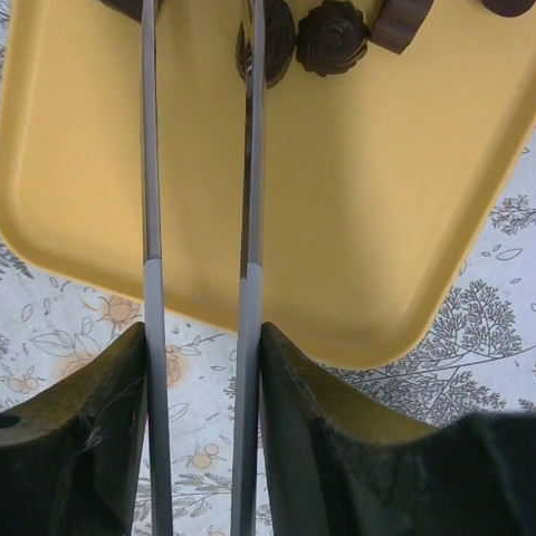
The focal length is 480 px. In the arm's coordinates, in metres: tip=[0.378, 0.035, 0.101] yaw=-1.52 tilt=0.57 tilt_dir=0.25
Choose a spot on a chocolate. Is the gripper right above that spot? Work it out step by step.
Chocolate: pixel (334, 30)
Going straight down, the gripper lands at: (229, 251)
Error right in the image ~ 0.043 m
Error up in the image ~ 0.096 m
Image right, in the arm's axes = (cos(yaw), sin(yaw)) = (cos(-1.52), sin(-1.52)) = (0.051, -0.999)
Image up, in the arm's axes = (-sin(yaw), cos(yaw)) = (0.999, 0.051)
Move = error right * image right + error up * image up = 0.043 * (0.051, -0.999) + 0.096 * (0.999, 0.051) = (0.098, -0.038) m
Target = tip + move = (0.378, 0.035) + (0.098, -0.038) = (0.476, -0.003) m
Length of the move = sqrt(0.098**2 + (-0.038)**2) = 0.105 m
Lined up (within 0.02 m)? 0.105 >= 0.02, so no
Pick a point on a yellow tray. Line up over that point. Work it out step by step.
Yellow tray: pixel (396, 136)
Going straight down, the gripper lands at: (229, 251)
Error right in the image ~ 0.074 m
Error up in the image ~ 0.055 m
Image right, in the arm's axes = (cos(yaw), sin(yaw)) = (cos(-1.52), sin(-1.52)) = (0.051, -0.999)
Image up, in the arm's axes = (-sin(yaw), cos(yaw)) = (0.999, 0.051)
Move = error right * image right + error up * image up = 0.074 * (0.051, -0.999) + 0.055 * (0.999, 0.051) = (0.059, -0.071) m
Target = tip + move = (0.378, 0.035) + (0.059, -0.071) = (0.437, -0.036) m
Length of the move = sqrt(0.059**2 + (-0.071)**2) = 0.092 m
Lined up to begin with (within 0.02 m)? 0.092 >= 0.02, so no
